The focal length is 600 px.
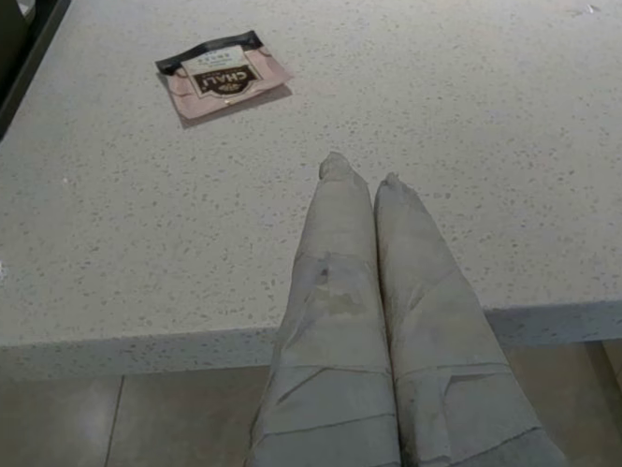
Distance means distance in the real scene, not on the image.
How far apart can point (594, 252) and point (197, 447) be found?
42.00 inches

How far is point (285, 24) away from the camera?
1.788 ft

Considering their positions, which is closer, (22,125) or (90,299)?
(90,299)

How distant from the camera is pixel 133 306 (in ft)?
1.13

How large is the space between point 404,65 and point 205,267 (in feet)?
0.79

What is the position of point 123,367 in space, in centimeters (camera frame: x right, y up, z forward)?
(-10.6, -7.6, 34.6)

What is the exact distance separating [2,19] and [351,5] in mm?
296

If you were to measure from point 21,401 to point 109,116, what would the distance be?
108.5 cm

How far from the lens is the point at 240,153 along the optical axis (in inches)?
16.86

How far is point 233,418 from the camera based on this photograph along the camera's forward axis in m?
1.27

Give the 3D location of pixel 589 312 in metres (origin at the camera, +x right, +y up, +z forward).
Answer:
(0.152, -0.043, 0.327)

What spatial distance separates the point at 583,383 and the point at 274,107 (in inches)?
39.04

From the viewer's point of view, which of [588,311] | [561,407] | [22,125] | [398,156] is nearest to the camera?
[588,311]

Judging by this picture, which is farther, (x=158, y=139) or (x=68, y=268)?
(x=158, y=139)

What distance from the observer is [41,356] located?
1.108ft

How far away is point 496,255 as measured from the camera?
1.141ft

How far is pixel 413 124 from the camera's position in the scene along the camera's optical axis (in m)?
0.43

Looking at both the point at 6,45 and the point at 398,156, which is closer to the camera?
the point at 398,156

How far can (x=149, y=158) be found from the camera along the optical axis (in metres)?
0.43

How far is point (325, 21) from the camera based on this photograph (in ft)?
1.78

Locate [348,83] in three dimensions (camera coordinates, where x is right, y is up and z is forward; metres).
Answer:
(0.030, 0.117, 0.475)

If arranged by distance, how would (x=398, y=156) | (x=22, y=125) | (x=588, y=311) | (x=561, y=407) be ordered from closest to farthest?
1. (x=588, y=311)
2. (x=398, y=156)
3. (x=22, y=125)
4. (x=561, y=407)

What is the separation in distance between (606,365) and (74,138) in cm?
111.9
